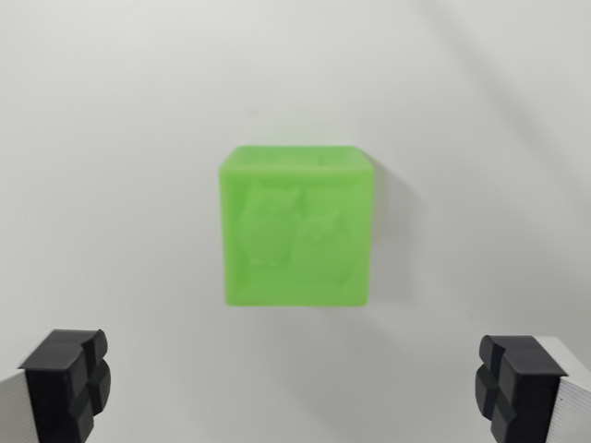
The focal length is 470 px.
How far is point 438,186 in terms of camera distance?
0.711ft

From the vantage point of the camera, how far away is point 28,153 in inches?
8.28

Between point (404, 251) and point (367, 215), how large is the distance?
66mm

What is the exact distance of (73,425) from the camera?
91 mm

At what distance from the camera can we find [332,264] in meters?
0.171

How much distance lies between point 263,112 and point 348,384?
14.5 centimetres

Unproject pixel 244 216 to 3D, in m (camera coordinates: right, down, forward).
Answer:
(-0.021, -0.002, 0.166)

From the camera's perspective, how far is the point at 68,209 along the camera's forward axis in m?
0.218

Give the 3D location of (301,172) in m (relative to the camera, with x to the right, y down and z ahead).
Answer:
(0.000, -0.018, 0.164)

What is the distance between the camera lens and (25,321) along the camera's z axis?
234 mm

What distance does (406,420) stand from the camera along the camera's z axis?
0.828ft

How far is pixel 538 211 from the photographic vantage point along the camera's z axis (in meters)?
0.220

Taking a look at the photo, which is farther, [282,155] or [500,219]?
[500,219]

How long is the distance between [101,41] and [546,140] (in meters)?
0.198

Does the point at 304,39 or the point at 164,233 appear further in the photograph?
the point at 164,233

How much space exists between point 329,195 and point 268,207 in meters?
0.022

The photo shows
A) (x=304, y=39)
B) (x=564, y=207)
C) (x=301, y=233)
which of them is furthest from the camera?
(x=564, y=207)

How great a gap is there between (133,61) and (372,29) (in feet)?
0.335

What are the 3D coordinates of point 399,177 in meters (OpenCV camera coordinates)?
(0.044, -0.021, 0.215)

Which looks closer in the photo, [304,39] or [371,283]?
[304,39]

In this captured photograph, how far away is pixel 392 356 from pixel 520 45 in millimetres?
157

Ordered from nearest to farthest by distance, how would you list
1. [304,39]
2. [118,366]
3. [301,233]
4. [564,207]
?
1. [301,233]
2. [304,39]
3. [564,207]
4. [118,366]

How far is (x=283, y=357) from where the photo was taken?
0.791 ft
